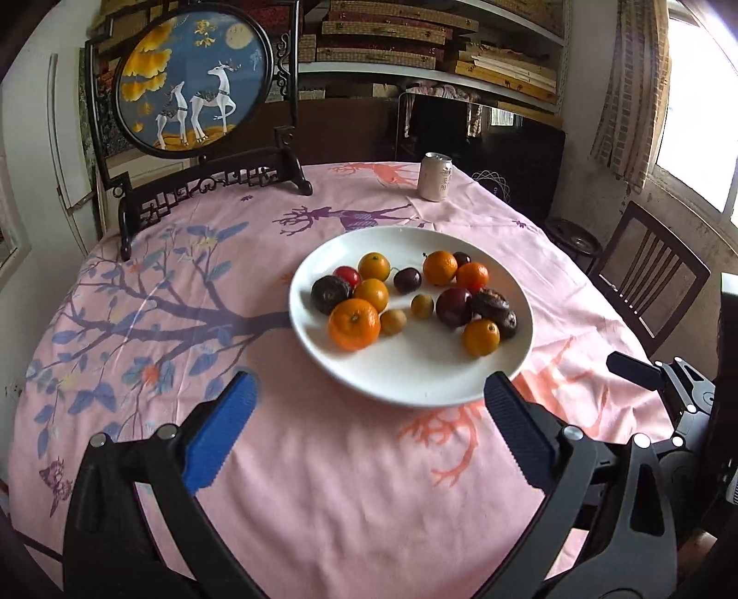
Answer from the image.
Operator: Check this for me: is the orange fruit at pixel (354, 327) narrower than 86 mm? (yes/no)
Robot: Yes.
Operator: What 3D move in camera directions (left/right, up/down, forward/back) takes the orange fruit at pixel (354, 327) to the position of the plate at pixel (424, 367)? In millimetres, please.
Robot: Right by 61 mm; down by 38 mm; forward by 13 mm.
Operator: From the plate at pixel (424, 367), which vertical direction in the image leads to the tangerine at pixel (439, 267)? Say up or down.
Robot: Up.
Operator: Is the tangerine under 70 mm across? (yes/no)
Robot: Yes.
